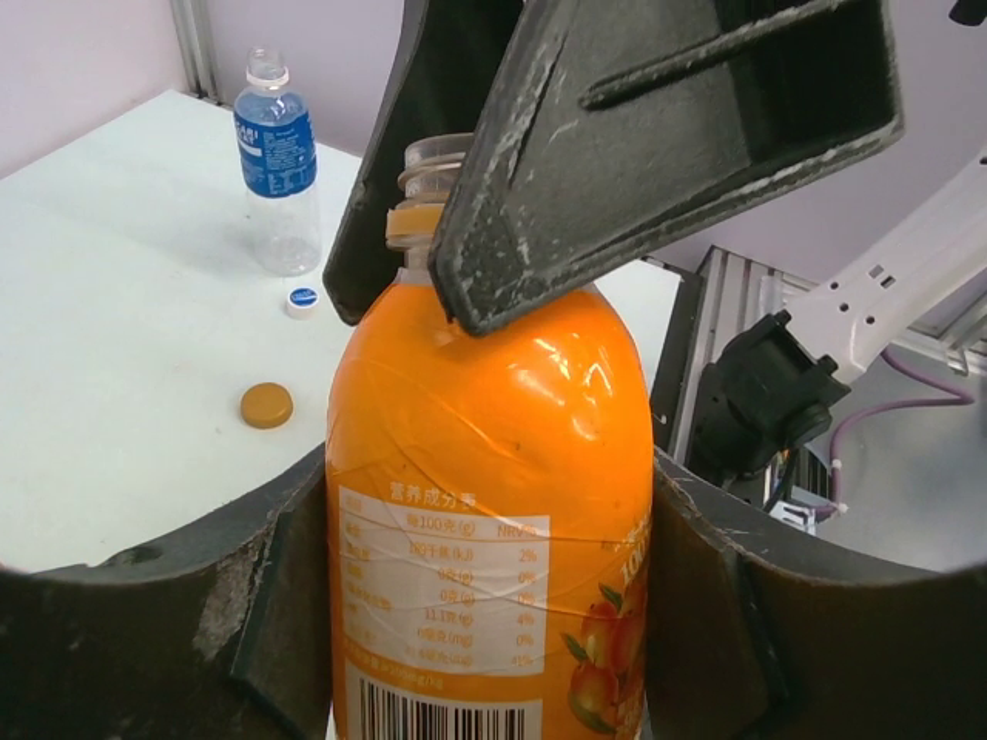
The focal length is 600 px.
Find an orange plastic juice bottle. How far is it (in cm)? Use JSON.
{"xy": [488, 458], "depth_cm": 8.6}
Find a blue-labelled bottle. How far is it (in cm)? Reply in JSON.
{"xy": [275, 139], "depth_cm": 48.8}
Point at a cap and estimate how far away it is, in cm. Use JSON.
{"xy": [303, 299], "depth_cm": 56.4}
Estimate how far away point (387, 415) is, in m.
0.090
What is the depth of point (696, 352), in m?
0.627
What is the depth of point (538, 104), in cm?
8.1
